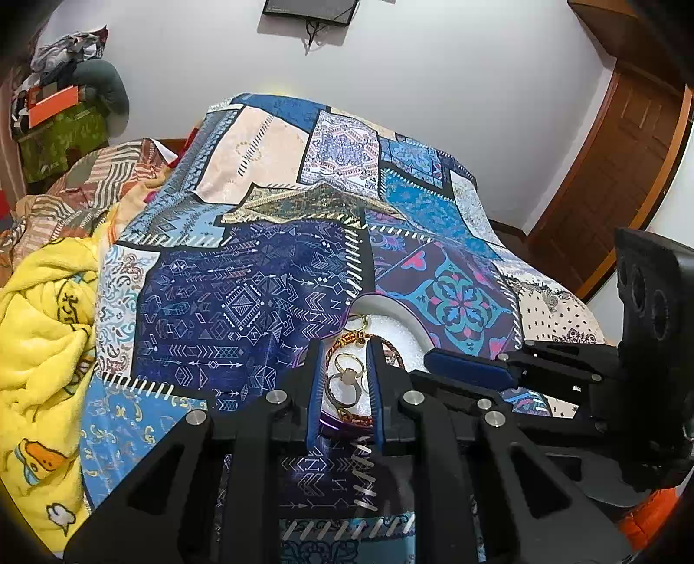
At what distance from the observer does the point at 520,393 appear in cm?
21.2

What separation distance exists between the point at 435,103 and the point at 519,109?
0.62 m

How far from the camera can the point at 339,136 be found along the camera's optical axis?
0.58 m

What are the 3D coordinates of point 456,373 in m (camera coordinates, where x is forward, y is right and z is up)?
(0.133, 0.061, -0.052)

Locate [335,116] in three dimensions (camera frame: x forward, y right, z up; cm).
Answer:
(61.4, -3.3, 43.1)

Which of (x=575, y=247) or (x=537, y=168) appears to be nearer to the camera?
(x=575, y=247)

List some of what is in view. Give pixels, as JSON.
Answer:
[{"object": "yellow blanket", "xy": [39, 312]}, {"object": "rings", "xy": [345, 378]}, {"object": "wooden door", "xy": [616, 173]}]

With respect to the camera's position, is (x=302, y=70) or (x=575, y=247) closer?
(x=302, y=70)

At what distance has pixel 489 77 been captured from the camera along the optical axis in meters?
1.03

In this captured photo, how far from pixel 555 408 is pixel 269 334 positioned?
309mm

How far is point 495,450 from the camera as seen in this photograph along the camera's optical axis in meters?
0.05

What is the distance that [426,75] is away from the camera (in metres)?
1.04

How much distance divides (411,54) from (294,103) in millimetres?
912

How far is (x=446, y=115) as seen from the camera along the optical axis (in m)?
1.23

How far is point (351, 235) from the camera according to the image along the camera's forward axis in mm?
271

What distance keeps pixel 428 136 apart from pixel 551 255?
1.33 m

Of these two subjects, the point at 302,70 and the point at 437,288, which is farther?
the point at 302,70

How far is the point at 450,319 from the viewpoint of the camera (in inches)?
9.36
